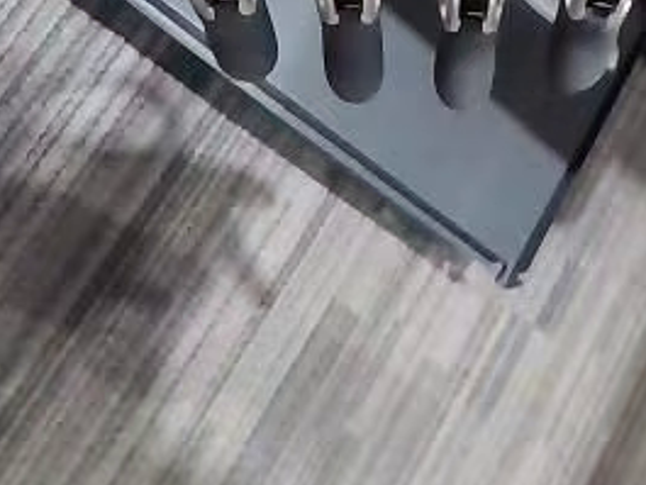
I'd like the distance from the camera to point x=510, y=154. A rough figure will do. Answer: roughly 56 cm
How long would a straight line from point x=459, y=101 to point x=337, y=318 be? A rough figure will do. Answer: roughly 52 cm
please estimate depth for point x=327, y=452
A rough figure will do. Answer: roughly 68 cm
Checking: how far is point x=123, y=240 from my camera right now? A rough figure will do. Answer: roughly 63 cm
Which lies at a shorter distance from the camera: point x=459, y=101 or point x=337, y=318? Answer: point x=459, y=101
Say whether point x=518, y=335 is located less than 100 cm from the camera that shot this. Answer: yes
